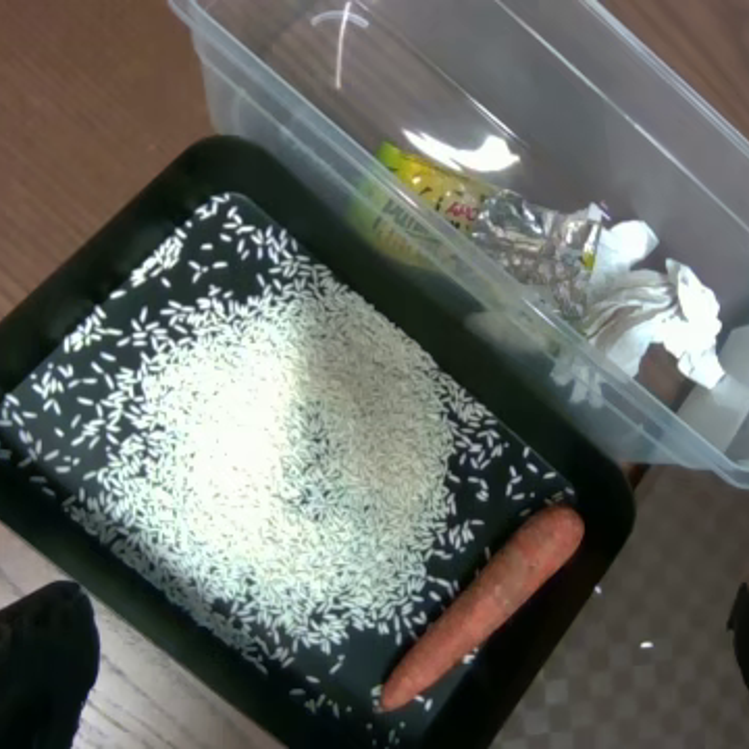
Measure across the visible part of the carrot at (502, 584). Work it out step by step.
Real size ≈ 12.8 cm
Edges: (380, 707), (574, 513)
Size in the image = √((574 - 380)² + (707 - 513)²) = 274 px
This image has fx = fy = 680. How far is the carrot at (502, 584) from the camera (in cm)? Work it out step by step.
Distance from the camera = focal length · real size / size in the image = 680 · 12.8 / 274 = 31.8 cm
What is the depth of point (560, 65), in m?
0.33
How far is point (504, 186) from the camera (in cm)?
37.4
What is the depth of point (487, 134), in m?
0.38
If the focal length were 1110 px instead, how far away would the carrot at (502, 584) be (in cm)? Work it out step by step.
Distance from the camera = focal length · real size / size in the image = 1110 · 12.8 / 274 = 51.9 cm
